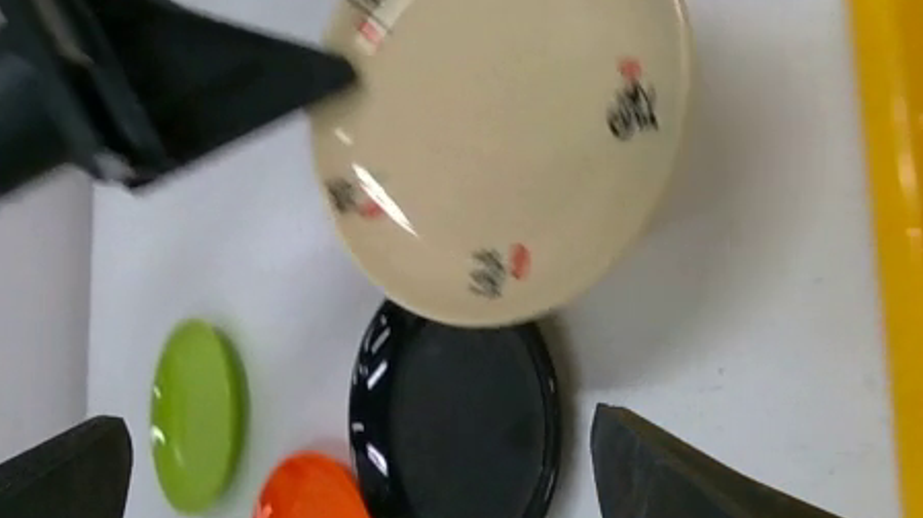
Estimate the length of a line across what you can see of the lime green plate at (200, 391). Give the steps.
Physical size ≈ 14.5 cm
Edges: (190, 513), (204, 324)
Size in pixels = sqrt((204 - 190)^2 + (513 - 324)^2) = 190 px
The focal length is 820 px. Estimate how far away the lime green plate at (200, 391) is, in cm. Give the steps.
Distance from the camera = focal length * physical size / size in pixels = 820 * 14.5 / 190 = 62.6 cm
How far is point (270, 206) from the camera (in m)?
0.57
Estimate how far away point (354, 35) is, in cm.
31.4
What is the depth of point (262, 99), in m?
0.31
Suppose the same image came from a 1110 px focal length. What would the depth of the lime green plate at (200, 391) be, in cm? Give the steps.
Distance from the camera = focal length * physical size / size in pixels = 1110 * 14.5 / 190 = 84.7 cm
